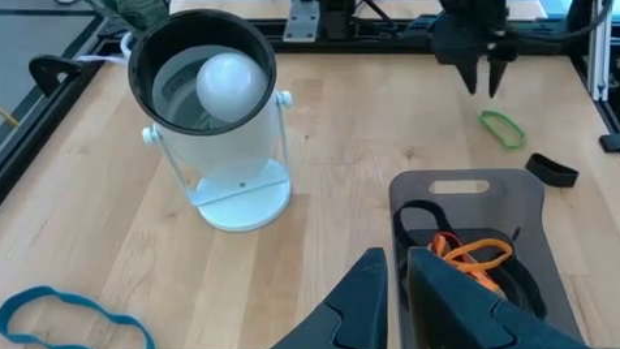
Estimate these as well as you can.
Range to the spot at column 324, row 132?
I'd estimate 543 millimetres.
Guess how far the spot at column 567, row 74 is from the lens.
I'd estimate 590 millimetres.
Let me check the distance from the spot at column 422, row 50 to the spot at column 98, row 309.
~546 millimetres
Estimate the true distance between the spot at column 567, row 74 and the spot at column 218, row 90.
I'd say 523 millimetres.
I'd like the distance from the camera to the spot at column 98, row 309.
Maybe 401 millimetres.
Is it the case that the spot at column 218, row 90 is closer to the camera than the spot at column 422, row 50?
Yep.
Tell me how far into the scene the spot at column 46, row 162 sits, measured from the camera.
The camera is 546 millimetres from the spot at column 46, row 162.
